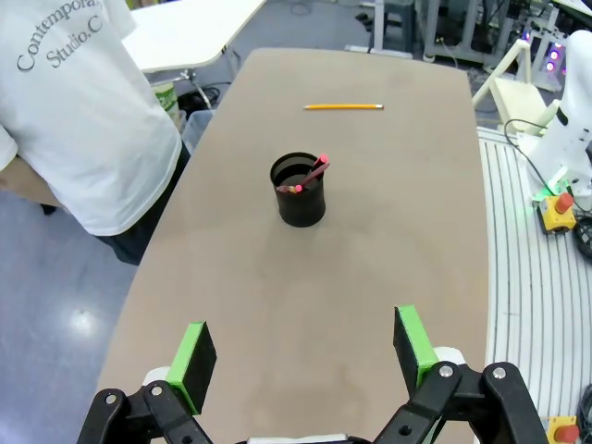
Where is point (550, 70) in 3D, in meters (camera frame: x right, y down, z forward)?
(2.139, -1.334, 2.025)

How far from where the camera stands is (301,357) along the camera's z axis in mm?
469

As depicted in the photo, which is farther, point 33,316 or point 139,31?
point 33,316

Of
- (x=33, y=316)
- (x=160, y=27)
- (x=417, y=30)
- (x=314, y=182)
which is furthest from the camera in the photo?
(x=417, y=30)

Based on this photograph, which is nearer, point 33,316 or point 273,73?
point 273,73

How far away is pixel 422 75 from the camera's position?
0.758 m

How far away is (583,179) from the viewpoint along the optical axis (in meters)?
0.647

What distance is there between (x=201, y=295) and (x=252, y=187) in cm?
22.4

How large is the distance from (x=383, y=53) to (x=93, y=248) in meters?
2.513

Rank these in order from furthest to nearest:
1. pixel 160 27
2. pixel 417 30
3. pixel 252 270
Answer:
pixel 417 30 → pixel 160 27 → pixel 252 270

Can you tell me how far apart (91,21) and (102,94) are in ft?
0.502

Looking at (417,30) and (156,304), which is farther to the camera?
(417,30)

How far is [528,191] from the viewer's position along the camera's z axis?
71.9cm

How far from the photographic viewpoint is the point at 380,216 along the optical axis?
57.1 cm

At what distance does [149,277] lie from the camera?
1.822 feet

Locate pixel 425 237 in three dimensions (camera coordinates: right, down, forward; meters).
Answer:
(0.217, 0.015, 0.543)

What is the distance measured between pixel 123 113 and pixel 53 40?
227 mm

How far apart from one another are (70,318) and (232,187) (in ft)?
5.117

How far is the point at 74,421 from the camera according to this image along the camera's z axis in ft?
4.091

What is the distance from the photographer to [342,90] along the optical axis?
746 mm

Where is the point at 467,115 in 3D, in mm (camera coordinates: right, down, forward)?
(392, -262, 677)

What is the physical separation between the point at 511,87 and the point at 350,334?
115.3cm

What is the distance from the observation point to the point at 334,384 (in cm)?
44.5
